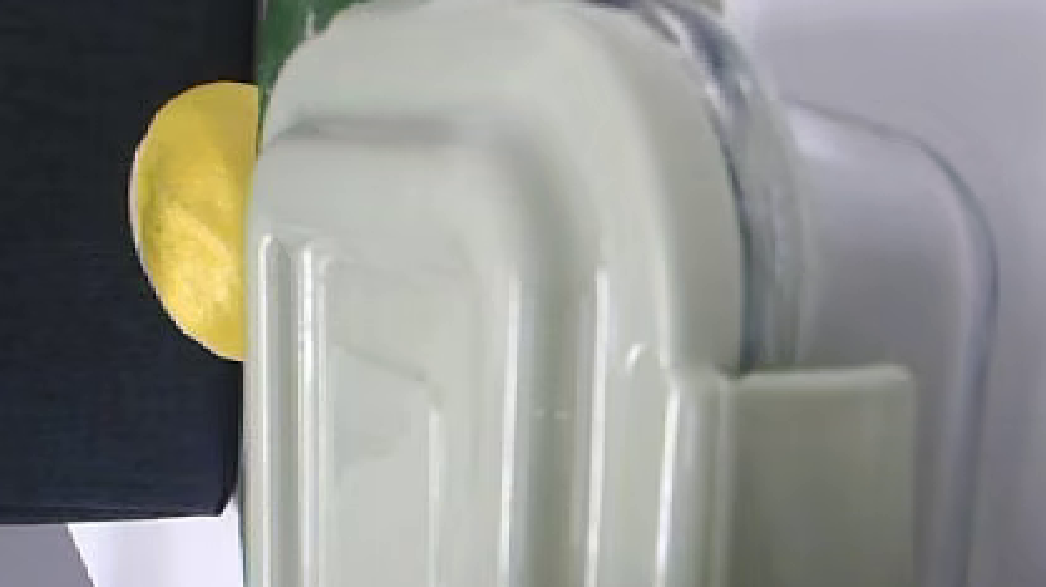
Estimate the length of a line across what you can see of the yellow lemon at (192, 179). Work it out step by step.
Actual size ≈ 5.5 cm
Opposite edges: (183, 329), (198, 86)
Size in pixels = √((198 - 183)² + (329 - 86)²) = 243 px
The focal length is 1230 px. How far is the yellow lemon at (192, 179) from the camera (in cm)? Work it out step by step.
Depth = focal length × actual size / size in pixels = 1230 × 5.5 / 243 = 27.8 cm
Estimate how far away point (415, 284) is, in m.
0.121
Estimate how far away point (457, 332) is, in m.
0.113
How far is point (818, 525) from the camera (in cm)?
9.8
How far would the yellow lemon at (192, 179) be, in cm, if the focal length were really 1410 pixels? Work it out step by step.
Depth = focal length × actual size / size in pixels = 1410 × 5.5 / 243 = 31.9 cm
